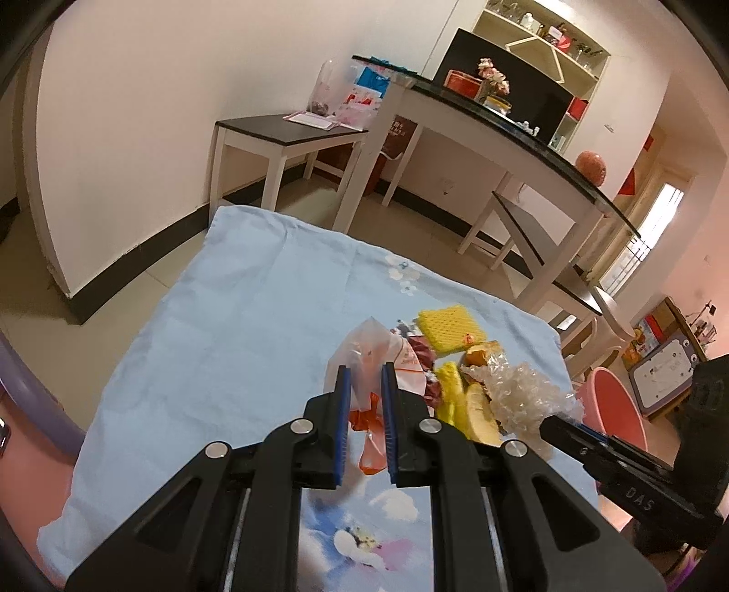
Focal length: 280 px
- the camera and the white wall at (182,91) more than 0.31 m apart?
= yes
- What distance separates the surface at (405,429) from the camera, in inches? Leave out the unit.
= 3.0
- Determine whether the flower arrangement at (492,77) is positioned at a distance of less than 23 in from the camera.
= no
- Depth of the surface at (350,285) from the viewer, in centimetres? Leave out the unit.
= 30.5
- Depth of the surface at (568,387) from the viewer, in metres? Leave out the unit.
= 0.311
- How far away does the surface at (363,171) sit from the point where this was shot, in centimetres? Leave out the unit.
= 67.9
